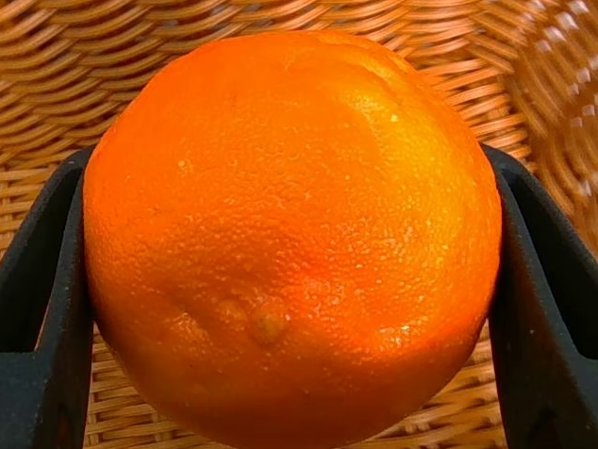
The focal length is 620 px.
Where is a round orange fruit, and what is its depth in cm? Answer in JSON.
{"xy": [292, 200], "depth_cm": 8.5}
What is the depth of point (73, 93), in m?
0.190
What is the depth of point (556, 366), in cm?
8.4
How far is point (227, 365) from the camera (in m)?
0.089
